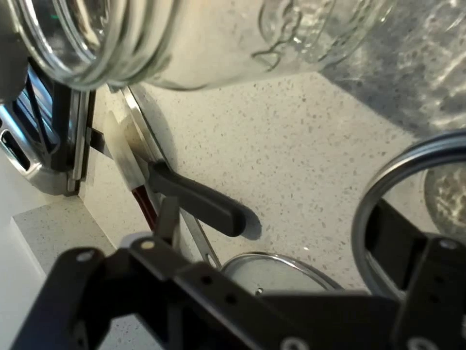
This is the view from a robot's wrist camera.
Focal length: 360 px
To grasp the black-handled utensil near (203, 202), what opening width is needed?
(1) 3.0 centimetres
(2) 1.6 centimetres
1
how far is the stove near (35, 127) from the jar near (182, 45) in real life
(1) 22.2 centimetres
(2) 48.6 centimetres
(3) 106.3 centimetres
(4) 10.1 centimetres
2
